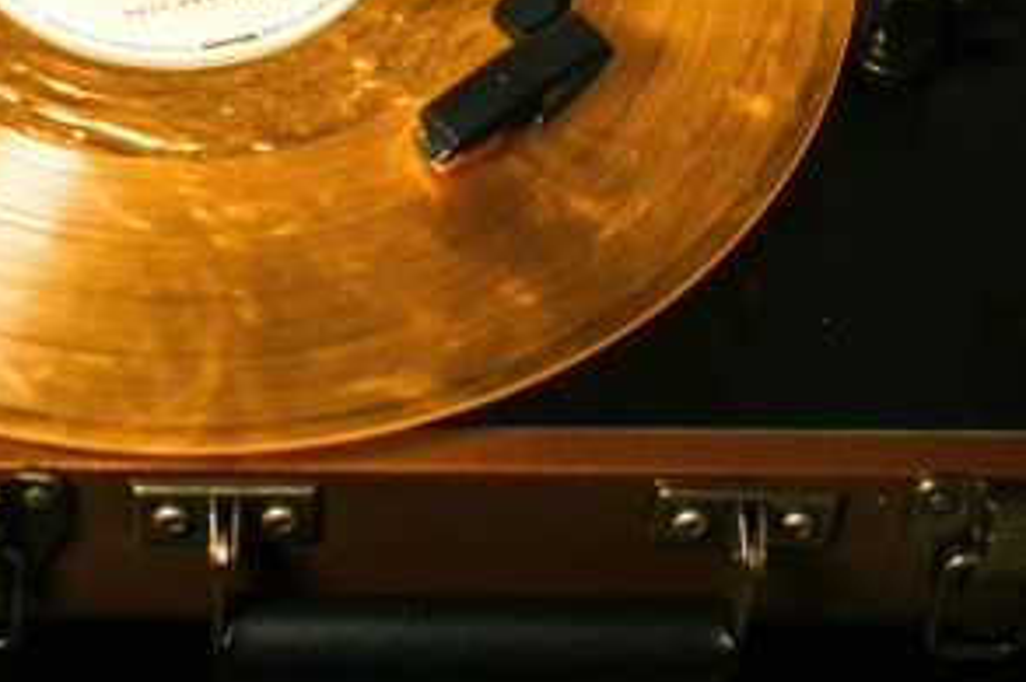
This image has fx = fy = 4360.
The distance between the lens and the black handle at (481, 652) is 90.6 cm.
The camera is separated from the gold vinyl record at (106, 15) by 94.1 cm.
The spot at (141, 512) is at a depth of 89.3 cm.
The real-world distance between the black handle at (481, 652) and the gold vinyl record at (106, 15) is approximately 15.7 cm.
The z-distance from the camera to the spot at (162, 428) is 87.0 cm.
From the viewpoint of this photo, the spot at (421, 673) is 90.8 cm away.
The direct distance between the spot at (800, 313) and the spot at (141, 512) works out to 14.8 cm.
